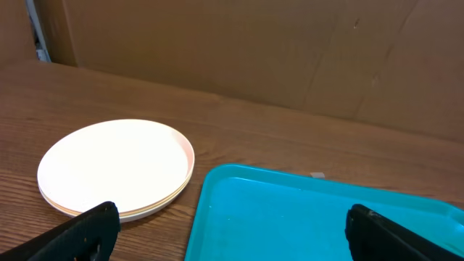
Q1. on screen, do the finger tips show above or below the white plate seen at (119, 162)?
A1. below

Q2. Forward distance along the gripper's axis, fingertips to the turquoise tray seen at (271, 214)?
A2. about 15.5 cm

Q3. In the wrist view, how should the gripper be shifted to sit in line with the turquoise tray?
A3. right: 5.0 cm; down: 16.0 cm

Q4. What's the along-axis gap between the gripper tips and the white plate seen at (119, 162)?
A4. about 21.5 cm

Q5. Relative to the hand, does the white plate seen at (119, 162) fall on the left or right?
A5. left

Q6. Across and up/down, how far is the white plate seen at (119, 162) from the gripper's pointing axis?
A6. left: 16.5 cm; down: 12.0 cm

